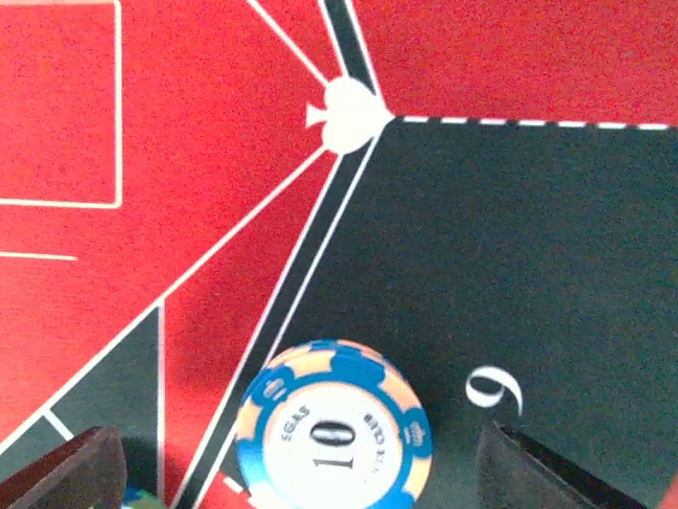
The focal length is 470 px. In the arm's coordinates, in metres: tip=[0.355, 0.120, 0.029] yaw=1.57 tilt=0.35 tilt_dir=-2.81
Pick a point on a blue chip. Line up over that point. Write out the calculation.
Blue chip: pixel (335, 444)
Going straight down, the gripper lands at: (300, 452)
Offset right in the image ≈ 0.007 m
Offset up in the image ≈ 0.002 m
Image right, in the arm's axes = (cos(yaw), sin(yaw)) = (cos(1.57), sin(1.57)) = (0.001, 1.000)
Image up, in the arm's axes = (-sin(yaw), cos(yaw)) = (-1.000, 0.001)
Move = offset right × image right + offset up × image up = 0.007 × (0.001, 1.000) + 0.002 × (-1.000, 0.001) = (-0.002, 0.007) m
New position = tip + move = (0.355, 0.120) + (-0.002, 0.007) = (0.353, 0.127) m
Distance to move = √((-0.002)² + 0.007²) = 0.007 m
Lined up to begin with (within 0.02 m)? 0.007 < 0.02, so yes
